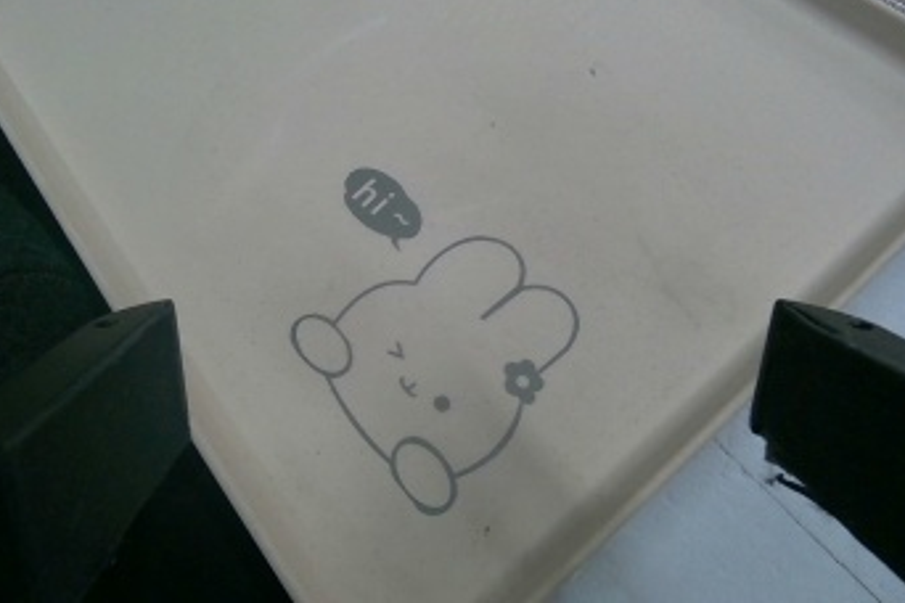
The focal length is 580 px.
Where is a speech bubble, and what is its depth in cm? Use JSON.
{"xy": [382, 207], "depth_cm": 18.8}
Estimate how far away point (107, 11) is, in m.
0.233
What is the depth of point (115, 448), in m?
0.072
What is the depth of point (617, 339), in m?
0.165
